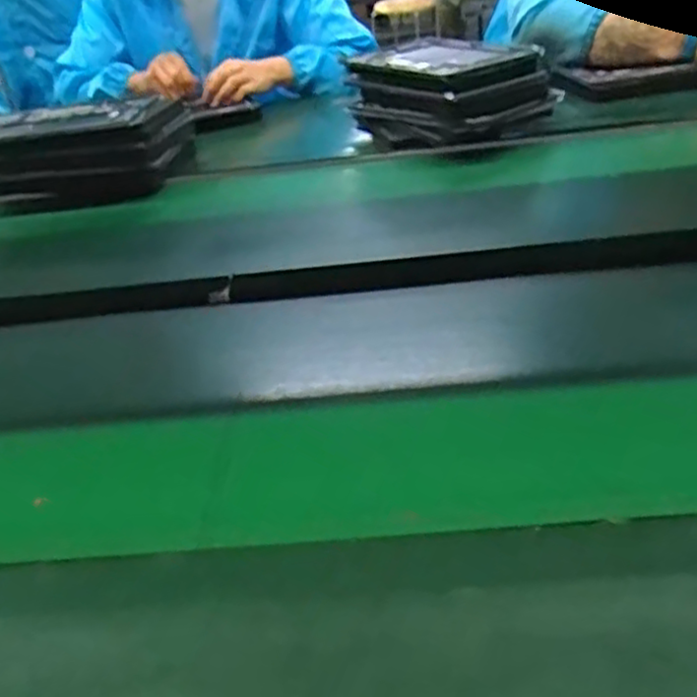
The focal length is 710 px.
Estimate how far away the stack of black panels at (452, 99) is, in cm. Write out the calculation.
Opposite edges: (352, 109), (549, 76)
True size ≈ 28.2 cm
Size in the image = √((549 − 352)² + (109 − 76)²) = 200 px
Distance from the camera = focal length × true size ÷ size in the image = 710 × 28.2 ÷ 200 = 100.1 cm
